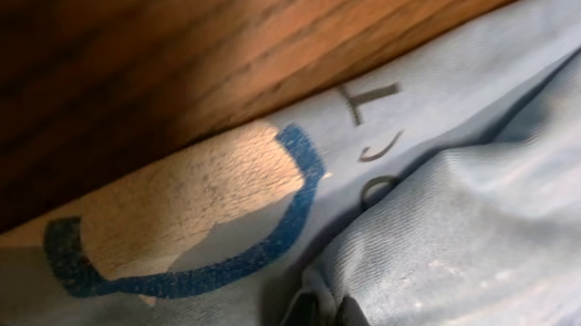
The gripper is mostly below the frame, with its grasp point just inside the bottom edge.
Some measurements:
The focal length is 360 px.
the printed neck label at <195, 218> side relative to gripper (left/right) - left
